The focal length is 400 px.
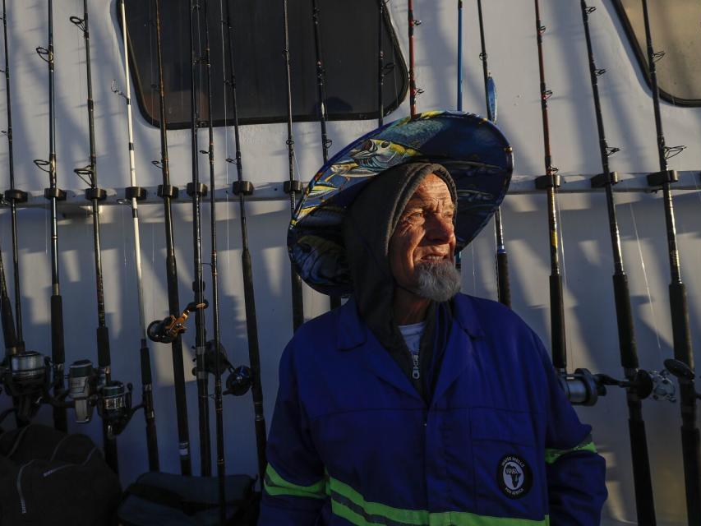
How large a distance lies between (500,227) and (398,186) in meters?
1.50

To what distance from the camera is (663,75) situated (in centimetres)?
280

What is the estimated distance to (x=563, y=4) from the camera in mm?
2797

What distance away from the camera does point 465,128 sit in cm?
128

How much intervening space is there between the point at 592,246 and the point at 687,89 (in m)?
1.27

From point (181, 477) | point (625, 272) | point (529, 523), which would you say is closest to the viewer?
point (529, 523)

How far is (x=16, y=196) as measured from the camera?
259cm

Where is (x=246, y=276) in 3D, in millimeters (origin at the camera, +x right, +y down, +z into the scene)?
(-633, 83, 2454)

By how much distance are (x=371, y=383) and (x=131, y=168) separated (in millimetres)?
2330

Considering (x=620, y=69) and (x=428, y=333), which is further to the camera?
(x=620, y=69)

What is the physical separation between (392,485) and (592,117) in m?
2.72

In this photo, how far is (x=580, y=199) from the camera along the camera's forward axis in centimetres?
268

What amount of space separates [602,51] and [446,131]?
90.5 inches

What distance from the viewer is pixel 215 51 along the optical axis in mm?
2882

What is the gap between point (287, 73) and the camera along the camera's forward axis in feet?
8.35

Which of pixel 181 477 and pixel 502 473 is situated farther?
pixel 181 477

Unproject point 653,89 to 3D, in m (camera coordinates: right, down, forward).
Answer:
(1.80, -1.03, 2.45)

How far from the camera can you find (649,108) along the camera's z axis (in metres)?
2.74

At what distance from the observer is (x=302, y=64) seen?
9.35 ft

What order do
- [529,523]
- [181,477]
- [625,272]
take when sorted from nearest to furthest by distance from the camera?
[529,523] → [181,477] → [625,272]

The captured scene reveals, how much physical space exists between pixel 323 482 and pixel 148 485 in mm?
1292

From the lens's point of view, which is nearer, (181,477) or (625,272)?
(181,477)

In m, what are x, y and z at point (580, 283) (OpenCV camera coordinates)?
(1.50, 0.13, 2.68)
